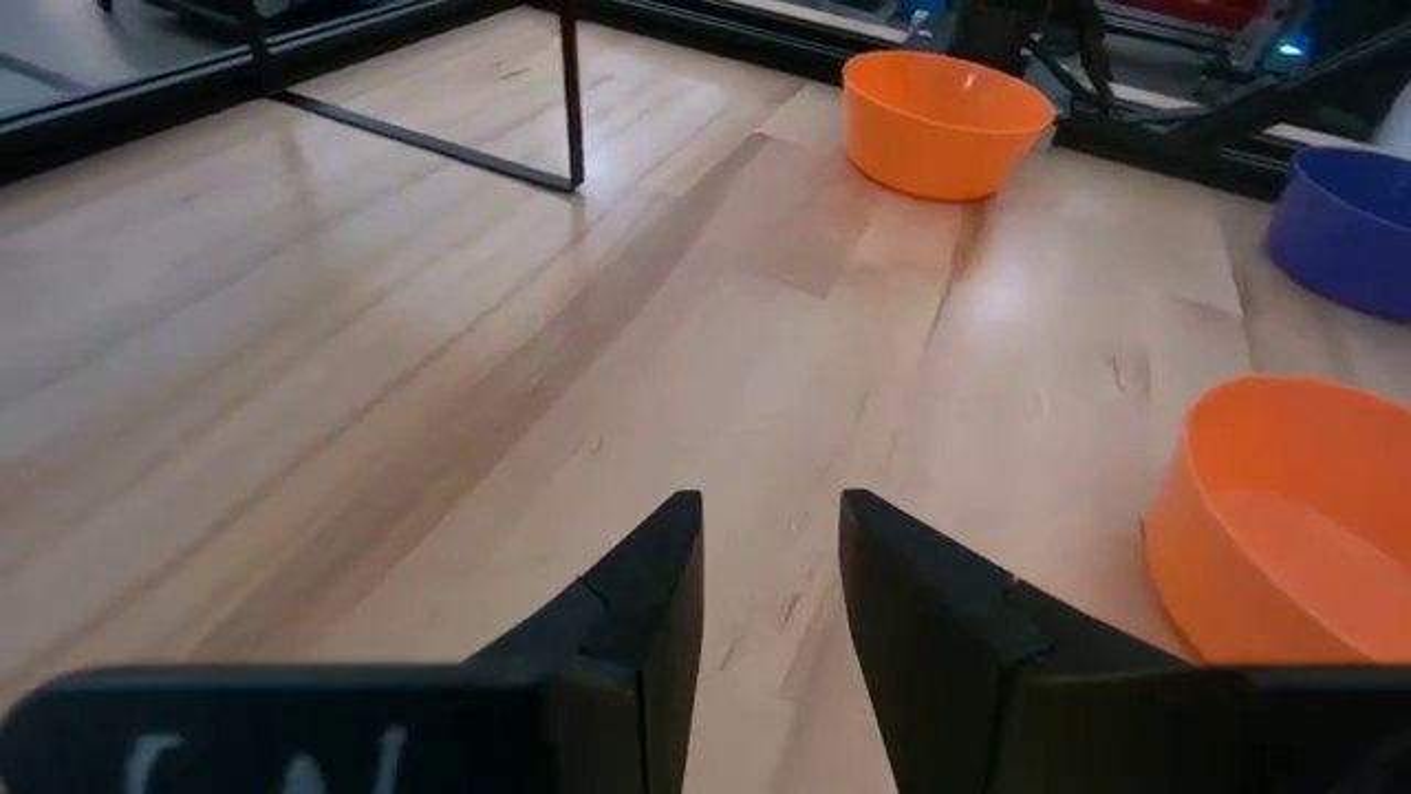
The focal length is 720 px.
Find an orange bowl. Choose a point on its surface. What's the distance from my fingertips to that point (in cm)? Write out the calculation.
Where the fingertips would meet: pixel (777, 530), depth ≈ 11.0 cm
Orange bowl: pixel (986, 111), depth ≈ 43.7 cm
Forward = object depth - fingertip depth = 43.7 - 11.0 = 32.7 cm
Right of the fingertips ≈ 15.9 cm
Down from the fingertips ≈ -20.0 cm
Total distance = √(forward² + right² + down²) = √(32.7² + 15.9² + (-20.0)²) = 41.5 cm
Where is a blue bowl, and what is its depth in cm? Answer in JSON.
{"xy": [1339, 230], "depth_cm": 35.3}
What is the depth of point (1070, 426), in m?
0.274
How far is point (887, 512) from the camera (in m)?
0.095
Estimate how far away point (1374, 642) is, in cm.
21.1
